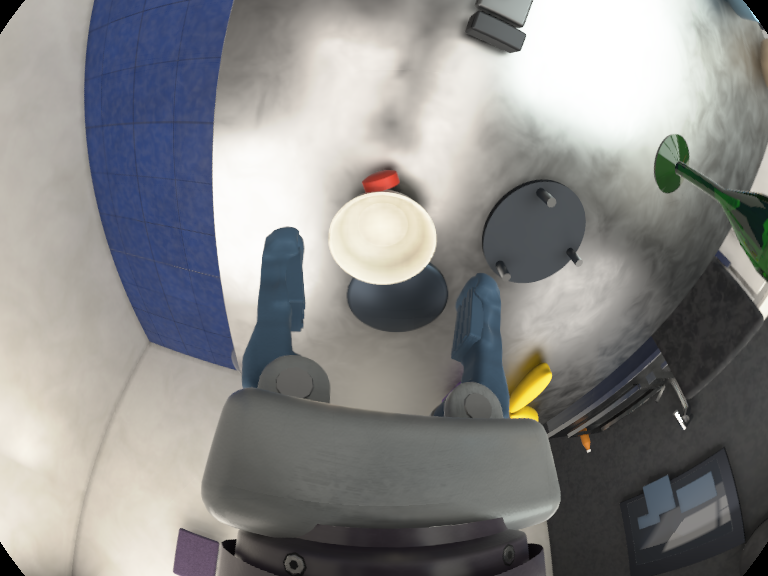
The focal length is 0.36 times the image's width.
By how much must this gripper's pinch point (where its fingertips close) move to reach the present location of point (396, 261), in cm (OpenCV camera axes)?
(1.4, -2.2, 20.1)

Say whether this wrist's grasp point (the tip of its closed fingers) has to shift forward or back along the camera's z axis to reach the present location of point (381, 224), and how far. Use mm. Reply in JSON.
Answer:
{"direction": "forward", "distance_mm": 184}

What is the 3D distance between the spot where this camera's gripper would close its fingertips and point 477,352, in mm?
54

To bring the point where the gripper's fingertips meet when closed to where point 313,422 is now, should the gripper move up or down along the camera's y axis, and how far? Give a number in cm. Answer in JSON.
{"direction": "down", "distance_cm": 3.2}

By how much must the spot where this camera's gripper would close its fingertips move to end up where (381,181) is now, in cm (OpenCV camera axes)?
(-0.3, -9.0, 12.2)

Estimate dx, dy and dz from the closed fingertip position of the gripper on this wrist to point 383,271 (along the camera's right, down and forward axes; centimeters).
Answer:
(-0.1, -1.0, 19.7)

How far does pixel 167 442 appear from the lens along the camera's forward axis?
1.46 metres

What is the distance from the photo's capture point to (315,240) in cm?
32.8

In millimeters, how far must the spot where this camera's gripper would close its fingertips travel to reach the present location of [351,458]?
91

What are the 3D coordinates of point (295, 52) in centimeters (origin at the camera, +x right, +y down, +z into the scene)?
(-8.4, -22.3, 18.6)

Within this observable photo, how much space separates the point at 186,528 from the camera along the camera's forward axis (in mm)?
1045

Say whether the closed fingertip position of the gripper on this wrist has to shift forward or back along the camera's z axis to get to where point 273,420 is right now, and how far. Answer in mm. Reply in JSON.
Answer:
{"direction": "back", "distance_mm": 82}

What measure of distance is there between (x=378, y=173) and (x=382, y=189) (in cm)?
2.2

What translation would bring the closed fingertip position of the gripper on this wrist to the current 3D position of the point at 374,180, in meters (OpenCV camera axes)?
(-0.010, -0.092, 0.123)

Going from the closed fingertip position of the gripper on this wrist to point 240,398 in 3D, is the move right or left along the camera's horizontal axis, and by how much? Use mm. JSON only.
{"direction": "left", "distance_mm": 26}

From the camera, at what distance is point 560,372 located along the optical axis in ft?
1.78

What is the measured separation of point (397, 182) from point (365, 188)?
3.1 centimetres

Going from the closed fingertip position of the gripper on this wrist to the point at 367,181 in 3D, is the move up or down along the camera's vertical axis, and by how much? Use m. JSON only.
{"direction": "up", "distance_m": 0.093}

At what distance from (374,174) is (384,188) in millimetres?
24

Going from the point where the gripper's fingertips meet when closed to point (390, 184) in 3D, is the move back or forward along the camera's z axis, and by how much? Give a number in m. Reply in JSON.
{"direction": "forward", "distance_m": 0.126}
